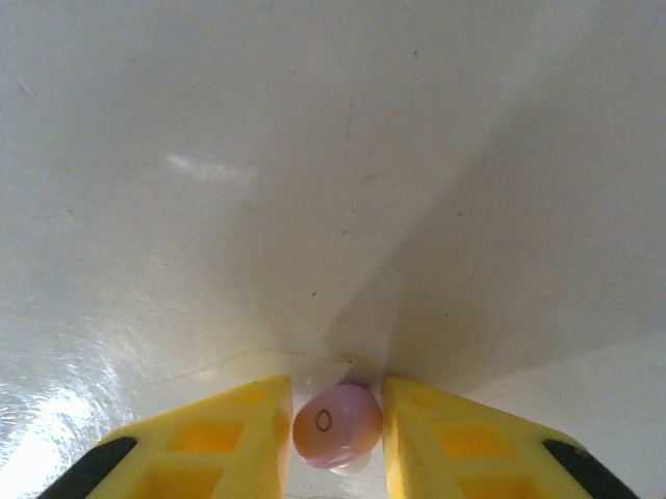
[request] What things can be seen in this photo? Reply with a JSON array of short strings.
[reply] ["yellow gripper fingers", "small pink rounded object", "pale scuffed surface"]
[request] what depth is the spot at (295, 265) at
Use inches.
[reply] ~3.0 inches
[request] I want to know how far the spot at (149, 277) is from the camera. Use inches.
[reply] ~3.3 inches
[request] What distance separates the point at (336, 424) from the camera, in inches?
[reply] ~3.3 inches
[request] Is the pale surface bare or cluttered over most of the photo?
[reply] Mostly bare, with small specks
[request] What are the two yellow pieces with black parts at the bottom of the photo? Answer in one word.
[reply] Gripper
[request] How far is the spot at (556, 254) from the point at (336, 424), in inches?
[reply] ~2.1 inches
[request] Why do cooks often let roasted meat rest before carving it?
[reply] So it keeps more of its juices
